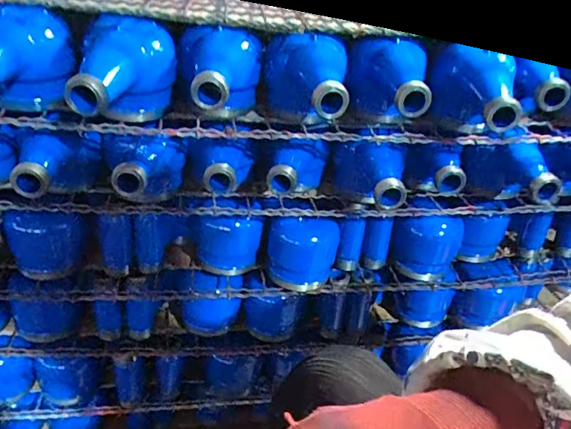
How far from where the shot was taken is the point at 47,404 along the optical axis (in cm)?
65.2

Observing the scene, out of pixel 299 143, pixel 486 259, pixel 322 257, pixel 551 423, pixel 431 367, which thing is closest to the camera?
pixel 551 423

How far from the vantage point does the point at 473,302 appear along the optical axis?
2.226 feet

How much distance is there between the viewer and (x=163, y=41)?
43.0 cm

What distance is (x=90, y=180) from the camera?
50.6 centimetres

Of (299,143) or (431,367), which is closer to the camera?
(431,367)

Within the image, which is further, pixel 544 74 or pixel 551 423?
pixel 544 74

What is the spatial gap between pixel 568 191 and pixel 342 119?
327 mm

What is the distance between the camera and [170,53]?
17.39 inches

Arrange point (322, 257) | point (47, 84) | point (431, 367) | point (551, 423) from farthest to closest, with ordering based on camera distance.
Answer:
point (322, 257)
point (47, 84)
point (431, 367)
point (551, 423)

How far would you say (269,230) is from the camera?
0.567m

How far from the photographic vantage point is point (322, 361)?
0.442m

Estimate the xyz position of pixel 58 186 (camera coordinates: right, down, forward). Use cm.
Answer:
(-24.1, -3.0, 50.1)

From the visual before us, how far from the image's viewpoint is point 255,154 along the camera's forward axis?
1.703 feet

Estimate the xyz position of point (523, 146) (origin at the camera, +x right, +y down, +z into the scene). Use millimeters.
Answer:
(275, -78, 543)

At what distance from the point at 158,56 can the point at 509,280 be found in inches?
21.23

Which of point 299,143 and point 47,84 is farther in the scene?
point 299,143

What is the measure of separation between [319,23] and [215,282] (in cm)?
33.1

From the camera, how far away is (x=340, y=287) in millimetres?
594

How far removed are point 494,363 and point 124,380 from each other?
52.8 cm

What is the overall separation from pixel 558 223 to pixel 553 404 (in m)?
0.560

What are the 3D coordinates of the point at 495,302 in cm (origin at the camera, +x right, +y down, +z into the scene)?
(30.4, 12.7, 67.9)

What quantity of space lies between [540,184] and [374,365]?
0.289 meters
